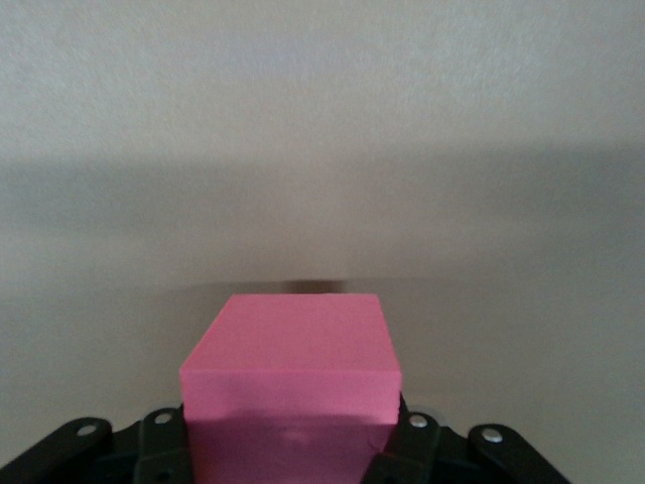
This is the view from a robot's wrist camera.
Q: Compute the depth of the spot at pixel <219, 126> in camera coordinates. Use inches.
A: around 6.4 inches
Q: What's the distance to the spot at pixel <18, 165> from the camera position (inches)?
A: around 6.5 inches
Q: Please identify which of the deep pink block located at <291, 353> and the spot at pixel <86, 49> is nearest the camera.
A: the deep pink block located at <291, 353>
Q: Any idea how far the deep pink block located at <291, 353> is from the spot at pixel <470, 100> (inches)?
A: around 5.0 inches
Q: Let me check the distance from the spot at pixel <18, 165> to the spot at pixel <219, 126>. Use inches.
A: around 3.4 inches
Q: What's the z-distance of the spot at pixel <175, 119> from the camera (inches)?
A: around 6.3 inches
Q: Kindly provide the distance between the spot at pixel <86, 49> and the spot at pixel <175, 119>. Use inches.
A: around 1.6 inches
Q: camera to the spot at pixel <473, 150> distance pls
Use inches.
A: around 6.7 inches
